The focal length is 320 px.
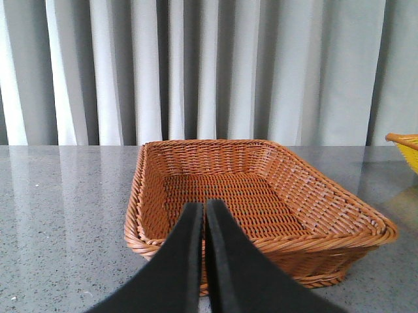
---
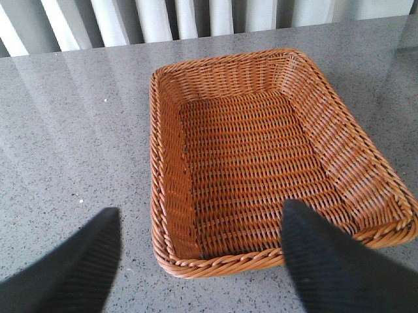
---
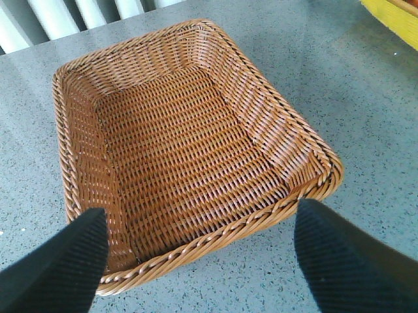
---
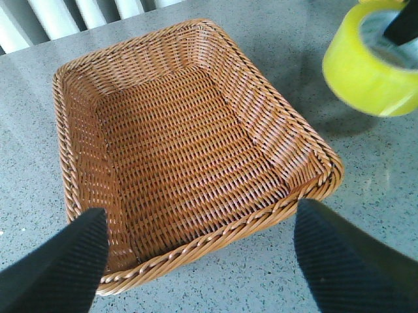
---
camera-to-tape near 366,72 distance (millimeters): 245
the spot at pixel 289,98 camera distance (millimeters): 438
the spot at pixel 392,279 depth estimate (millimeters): 64
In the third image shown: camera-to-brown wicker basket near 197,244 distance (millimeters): 252
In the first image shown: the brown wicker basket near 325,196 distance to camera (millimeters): 385
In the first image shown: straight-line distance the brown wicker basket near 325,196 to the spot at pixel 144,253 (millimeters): 238
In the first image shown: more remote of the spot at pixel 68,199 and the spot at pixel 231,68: spot at pixel 231,68
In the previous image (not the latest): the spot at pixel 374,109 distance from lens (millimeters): 402
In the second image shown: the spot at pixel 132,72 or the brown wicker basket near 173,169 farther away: spot at pixel 132,72
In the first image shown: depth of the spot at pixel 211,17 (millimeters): 704
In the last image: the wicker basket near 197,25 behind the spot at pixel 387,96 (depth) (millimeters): 224
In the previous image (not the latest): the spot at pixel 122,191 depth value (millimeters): 360
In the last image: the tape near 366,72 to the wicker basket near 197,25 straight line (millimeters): 290
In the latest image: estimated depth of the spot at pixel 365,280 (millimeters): 71
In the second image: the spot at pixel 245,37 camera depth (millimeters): 681
